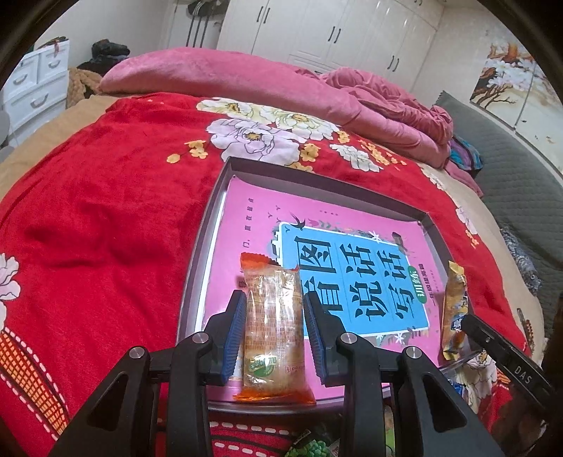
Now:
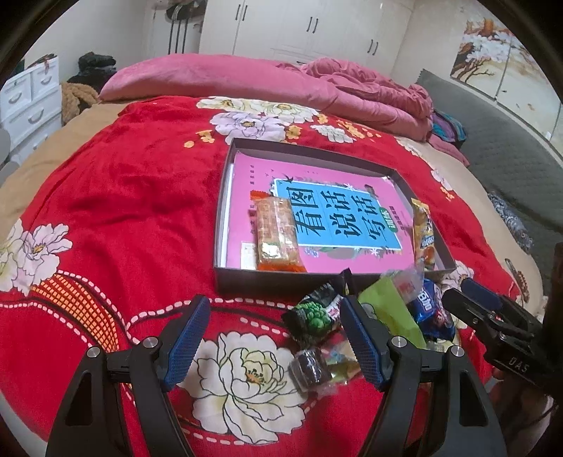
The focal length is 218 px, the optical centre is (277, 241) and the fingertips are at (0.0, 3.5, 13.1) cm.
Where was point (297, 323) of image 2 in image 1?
out of view
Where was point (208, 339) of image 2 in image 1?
out of view
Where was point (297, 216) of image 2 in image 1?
[306, 288]
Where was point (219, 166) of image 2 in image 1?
[205, 195]
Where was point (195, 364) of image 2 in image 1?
out of view
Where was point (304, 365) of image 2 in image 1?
out of view
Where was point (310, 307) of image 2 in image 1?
[310, 450]
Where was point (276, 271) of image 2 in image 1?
[266, 402]
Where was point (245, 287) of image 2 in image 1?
[222, 412]
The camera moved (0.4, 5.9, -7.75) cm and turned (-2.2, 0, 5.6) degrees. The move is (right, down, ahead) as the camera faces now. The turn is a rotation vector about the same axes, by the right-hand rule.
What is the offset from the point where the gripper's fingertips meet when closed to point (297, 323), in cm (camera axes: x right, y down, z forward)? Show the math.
Same point in image 1: out of view, so can't triangulate
Depth ≈ 14.9 cm
Right of the camera ≈ 1.4 cm
Down from the camera ≈ 6.0 cm
Offset = (right, down, depth) - fingertips = (1.4, 6.0, 14.9) - (0.0, 3.5, 13.1) = (1.4, 2.5, 1.8) cm
If I closed now, would that point be between the fingertips? no
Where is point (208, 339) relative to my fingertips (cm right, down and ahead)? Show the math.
Same point in image 1: out of view, so can't triangulate
Depth ≈ 14.5 cm
Right of the camera ≈ -5.2 cm
Down from the camera ≈ 7.3 cm
Offset = (right, down, depth) - fingertips = (-5.2, 7.3, 14.5) - (0.0, 3.5, 13.1) = (-5.2, 3.8, 1.4) cm
If I closed now, would that point be between the fingertips? no
